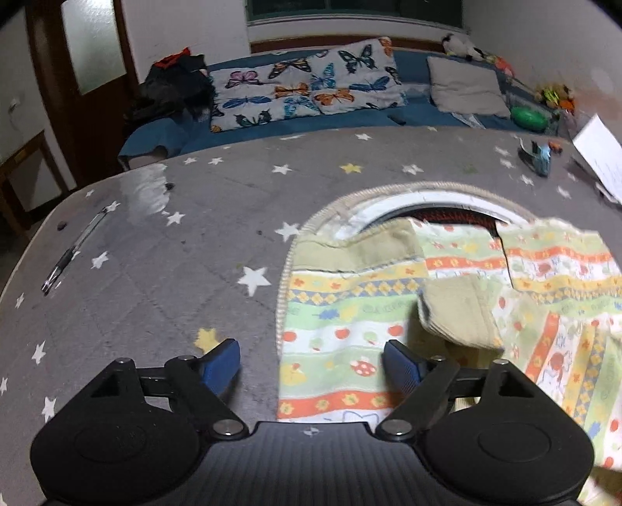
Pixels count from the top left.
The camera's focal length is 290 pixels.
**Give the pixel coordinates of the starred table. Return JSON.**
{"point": [175, 273]}

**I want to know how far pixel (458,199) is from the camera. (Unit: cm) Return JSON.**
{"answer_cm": 28.1}

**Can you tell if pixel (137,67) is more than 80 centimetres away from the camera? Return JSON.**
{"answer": true}

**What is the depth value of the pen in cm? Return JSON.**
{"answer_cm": 26.9}

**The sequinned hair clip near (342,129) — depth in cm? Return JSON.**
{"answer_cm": null}

